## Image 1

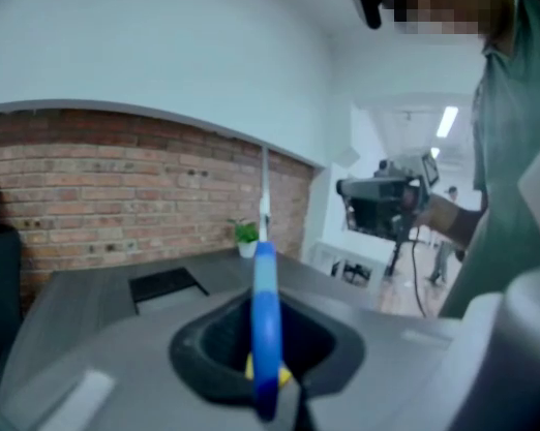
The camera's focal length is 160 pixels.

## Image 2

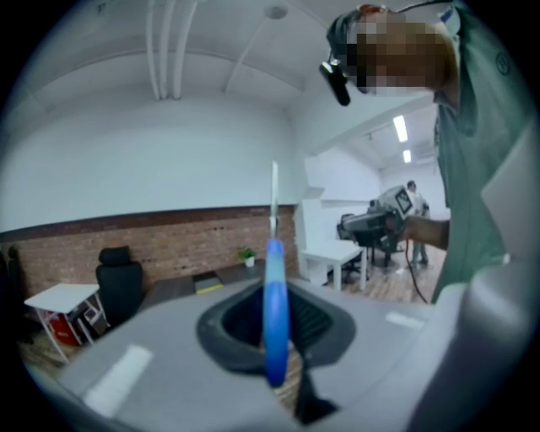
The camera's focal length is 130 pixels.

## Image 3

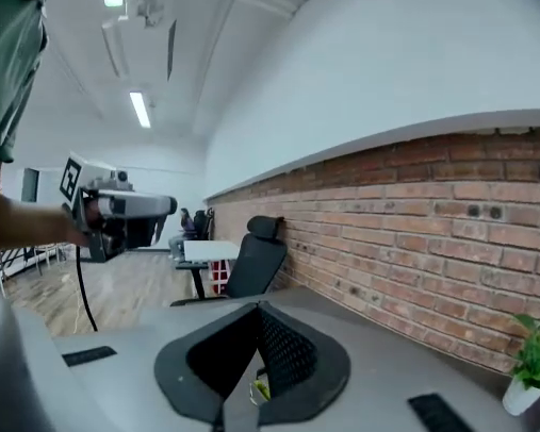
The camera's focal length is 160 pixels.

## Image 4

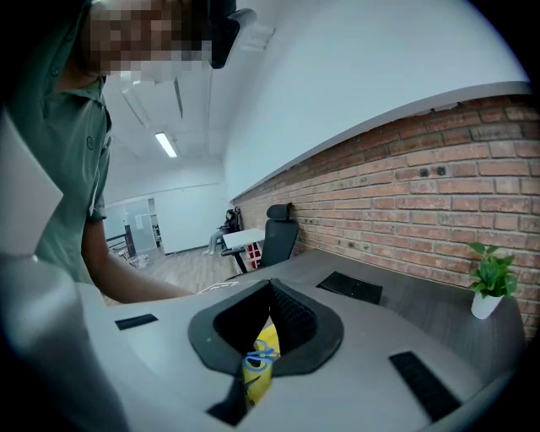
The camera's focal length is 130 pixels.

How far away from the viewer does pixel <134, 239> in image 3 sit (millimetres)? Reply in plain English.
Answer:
It's 199 mm away.
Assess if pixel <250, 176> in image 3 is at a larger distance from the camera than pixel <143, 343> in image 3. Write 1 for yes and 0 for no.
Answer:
1
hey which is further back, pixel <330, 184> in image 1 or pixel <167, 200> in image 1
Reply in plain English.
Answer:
Looks like pixel <330, 184> in image 1.
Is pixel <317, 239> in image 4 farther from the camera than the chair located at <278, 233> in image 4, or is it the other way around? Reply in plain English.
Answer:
The chair located at <278, 233> in image 4 is deeper.
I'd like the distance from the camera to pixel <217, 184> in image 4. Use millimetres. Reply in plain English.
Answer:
About 3694 mm from the camera.
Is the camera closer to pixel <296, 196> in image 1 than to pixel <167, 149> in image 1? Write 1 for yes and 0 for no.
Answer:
0
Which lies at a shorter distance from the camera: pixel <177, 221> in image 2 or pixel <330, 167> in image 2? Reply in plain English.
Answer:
I'd say pixel <177, 221> in image 2.
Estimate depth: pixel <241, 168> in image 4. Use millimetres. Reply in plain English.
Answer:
It's roughly 1891 mm from the lens.
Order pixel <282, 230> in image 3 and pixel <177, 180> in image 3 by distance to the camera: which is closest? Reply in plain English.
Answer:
The closer one is pixel <282, 230> in image 3.
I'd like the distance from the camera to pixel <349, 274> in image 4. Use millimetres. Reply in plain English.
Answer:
Looks like 527 mm.
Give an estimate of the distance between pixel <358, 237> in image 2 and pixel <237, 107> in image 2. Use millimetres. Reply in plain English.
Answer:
1912 mm
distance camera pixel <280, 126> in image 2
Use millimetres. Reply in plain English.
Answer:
That's 1668 mm.
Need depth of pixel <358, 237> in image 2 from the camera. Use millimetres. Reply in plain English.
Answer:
Roughly 288 mm from the viewpoint.
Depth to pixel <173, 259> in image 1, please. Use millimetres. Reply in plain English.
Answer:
Around 672 mm.
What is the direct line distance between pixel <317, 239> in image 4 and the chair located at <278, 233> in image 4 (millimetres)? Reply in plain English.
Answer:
Approximately 350 mm.
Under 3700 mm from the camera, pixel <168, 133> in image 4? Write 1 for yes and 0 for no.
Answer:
1
